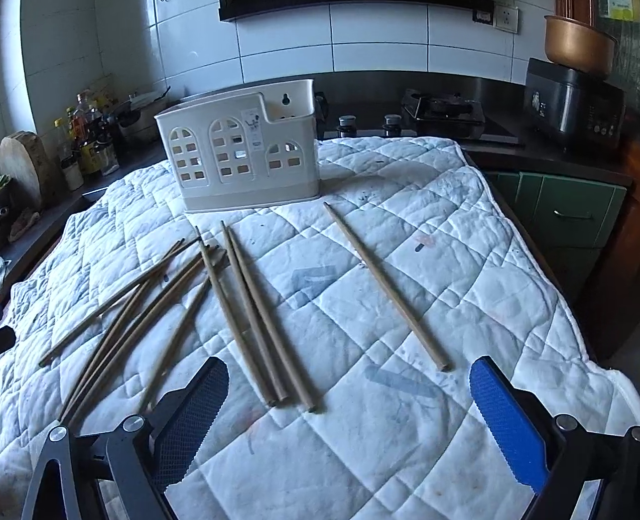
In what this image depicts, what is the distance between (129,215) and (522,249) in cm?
54.7

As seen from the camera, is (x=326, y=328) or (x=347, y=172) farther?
(x=347, y=172)

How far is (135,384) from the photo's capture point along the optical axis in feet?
0.639

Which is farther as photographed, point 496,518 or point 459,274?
point 459,274

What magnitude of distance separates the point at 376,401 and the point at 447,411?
4.5 cm

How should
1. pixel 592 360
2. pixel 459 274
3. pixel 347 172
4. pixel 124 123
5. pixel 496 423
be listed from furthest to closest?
pixel 124 123 > pixel 347 172 > pixel 459 274 > pixel 592 360 > pixel 496 423

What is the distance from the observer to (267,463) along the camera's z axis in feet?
0.481

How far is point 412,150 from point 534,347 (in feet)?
1.291

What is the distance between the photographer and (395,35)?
32.17 inches

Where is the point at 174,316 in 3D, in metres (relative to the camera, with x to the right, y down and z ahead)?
(-0.129, 0.048, 0.246)

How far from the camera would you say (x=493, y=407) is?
0.267 ft

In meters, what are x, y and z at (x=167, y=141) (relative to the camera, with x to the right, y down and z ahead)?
(-0.193, -0.150, 0.332)

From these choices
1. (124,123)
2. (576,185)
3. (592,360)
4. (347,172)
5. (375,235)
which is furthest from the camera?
(124,123)

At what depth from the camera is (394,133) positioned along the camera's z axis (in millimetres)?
651

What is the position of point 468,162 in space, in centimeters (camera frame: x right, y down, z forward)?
(24.2, -16.6, 44.9)

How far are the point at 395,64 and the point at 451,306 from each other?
3.249 feet

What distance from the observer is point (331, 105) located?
3.126 ft

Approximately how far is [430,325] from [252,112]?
0.277 meters

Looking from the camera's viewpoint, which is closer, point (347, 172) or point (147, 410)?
point (147, 410)

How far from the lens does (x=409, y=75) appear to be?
88.6 cm

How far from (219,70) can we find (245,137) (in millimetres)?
889

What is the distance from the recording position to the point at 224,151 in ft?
1.100

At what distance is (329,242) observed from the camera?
30.4 cm
